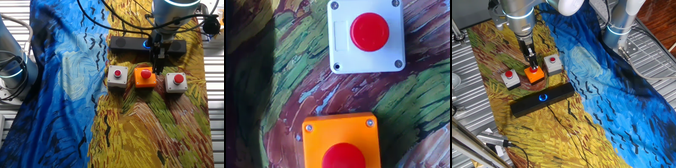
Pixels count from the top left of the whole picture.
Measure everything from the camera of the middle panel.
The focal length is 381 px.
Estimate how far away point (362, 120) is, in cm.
36.2
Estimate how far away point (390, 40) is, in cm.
35.5
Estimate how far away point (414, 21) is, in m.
0.425
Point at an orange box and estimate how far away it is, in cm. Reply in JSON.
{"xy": [340, 155], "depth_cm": 33.7}
